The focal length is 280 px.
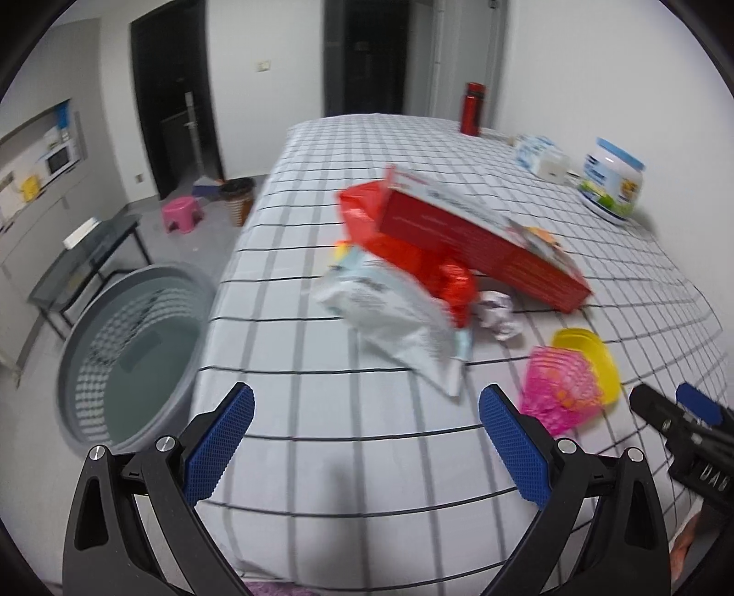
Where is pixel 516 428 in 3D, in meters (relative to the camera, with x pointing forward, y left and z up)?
(0.078, -0.049, -0.040)

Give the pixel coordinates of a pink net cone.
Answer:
(557,389)

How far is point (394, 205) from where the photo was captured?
16.6cm

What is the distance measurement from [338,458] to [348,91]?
3726mm

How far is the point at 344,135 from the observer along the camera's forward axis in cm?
61.6

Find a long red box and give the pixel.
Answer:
(477, 234)

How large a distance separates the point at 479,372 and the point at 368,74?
12.231 ft

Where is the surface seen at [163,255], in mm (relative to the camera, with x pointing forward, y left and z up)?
(1486, 1357, 342)

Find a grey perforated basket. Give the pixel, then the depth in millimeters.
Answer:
(128, 348), 311 millimeters

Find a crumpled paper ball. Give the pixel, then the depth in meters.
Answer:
[497, 311], 0.188 meters

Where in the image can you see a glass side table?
[82,261]

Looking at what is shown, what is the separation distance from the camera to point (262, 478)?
131 millimetres

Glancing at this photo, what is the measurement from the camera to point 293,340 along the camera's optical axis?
7.84 inches

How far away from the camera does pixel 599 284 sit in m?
0.259

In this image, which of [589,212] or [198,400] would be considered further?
[589,212]

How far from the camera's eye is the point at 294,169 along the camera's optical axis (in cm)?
43.4

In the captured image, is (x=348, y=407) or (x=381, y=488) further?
(x=348, y=407)

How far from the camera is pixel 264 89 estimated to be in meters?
1.571

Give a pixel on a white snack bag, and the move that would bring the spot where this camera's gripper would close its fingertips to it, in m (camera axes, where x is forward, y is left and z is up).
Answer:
[390, 316], offset (0.037, -0.013, 0.029)

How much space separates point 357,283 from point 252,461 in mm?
127

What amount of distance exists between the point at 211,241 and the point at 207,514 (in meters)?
1.813

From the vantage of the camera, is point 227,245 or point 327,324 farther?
point 227,245

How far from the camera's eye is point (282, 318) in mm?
213
